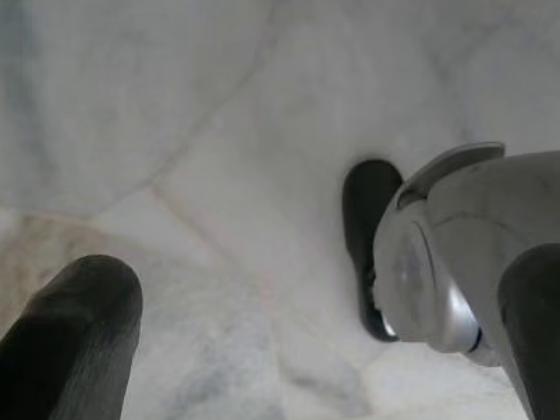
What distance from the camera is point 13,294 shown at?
24.89 inches

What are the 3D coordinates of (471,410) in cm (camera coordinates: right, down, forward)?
(20.9, 21.9, 60.2)

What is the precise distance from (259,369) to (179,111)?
289 mm

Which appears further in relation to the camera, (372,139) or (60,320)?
(372,139)

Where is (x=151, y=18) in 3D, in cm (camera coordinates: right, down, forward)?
(-13.0, -19.2, 58.8)

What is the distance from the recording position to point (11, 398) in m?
0.06

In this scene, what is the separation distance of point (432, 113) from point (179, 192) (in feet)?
0.90

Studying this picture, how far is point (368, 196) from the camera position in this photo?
0.57 metres

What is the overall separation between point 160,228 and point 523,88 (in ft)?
1.30

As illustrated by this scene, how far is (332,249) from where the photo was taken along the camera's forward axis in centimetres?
60.0

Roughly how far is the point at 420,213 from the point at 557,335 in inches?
7.01

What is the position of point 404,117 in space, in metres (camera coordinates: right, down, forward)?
(0.127, -0.093, 0.585)

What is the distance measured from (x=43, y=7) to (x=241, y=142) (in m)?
0.24

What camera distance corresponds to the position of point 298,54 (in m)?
0.58

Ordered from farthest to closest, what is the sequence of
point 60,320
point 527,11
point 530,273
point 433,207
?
point 527,11, point 433,207, point 530,273, point 60,320

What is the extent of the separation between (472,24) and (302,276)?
0.30 metres

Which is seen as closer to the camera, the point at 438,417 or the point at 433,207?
the point at 433,207

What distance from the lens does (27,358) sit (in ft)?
0.22

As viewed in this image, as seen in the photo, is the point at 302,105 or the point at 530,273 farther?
the point at 302,105

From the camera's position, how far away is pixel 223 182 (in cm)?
60.1

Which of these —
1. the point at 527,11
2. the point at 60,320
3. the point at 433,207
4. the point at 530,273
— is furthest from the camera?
the point at 527,11

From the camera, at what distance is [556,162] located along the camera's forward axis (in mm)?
180

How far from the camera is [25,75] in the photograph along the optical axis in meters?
0.60
